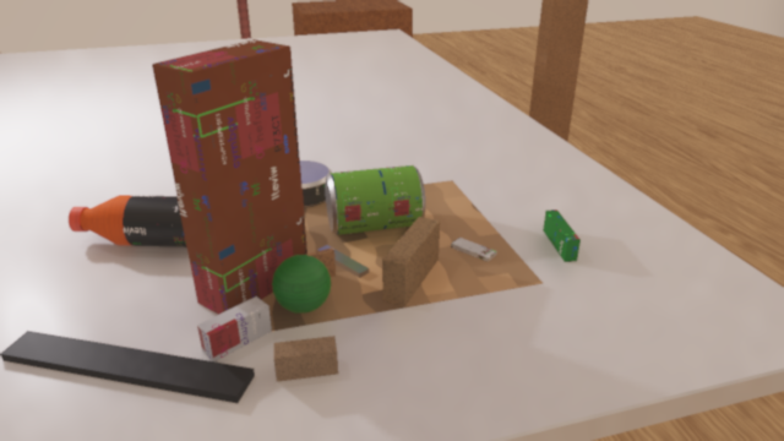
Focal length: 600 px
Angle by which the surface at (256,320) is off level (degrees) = 89
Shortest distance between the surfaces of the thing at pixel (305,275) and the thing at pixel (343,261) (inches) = 2
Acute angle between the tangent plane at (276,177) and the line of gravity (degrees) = 0
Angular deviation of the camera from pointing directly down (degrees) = 61
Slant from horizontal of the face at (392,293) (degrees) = 90
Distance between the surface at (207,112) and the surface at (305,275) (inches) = 7
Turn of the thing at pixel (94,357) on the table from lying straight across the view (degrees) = 13
